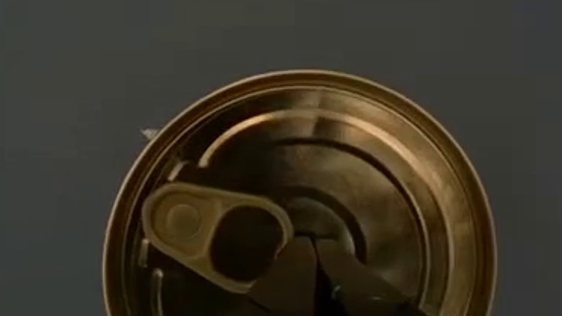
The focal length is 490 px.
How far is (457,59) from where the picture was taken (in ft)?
0.506

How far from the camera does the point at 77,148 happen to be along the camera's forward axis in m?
0.144

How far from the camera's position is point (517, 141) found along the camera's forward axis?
157 millimetres

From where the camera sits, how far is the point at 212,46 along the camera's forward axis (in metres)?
0.147

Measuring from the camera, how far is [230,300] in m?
0.133

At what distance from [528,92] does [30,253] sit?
0.529 feet

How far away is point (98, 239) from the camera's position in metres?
0.145

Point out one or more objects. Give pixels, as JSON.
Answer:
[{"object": "gold-topped can", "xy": [301, 207]}]

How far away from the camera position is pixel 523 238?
158 mm

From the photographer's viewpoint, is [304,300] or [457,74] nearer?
[304,300]

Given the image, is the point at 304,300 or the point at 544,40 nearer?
the point at 304,300

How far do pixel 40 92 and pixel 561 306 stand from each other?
178 millimetres

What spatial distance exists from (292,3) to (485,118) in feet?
0.230

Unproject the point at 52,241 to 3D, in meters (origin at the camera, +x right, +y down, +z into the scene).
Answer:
(-0.068, 0.025, 0.144)

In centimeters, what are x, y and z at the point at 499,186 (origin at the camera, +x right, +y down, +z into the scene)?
(7.0, 0.9, 15.7)

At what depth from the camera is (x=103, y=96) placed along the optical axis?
5.67 inches
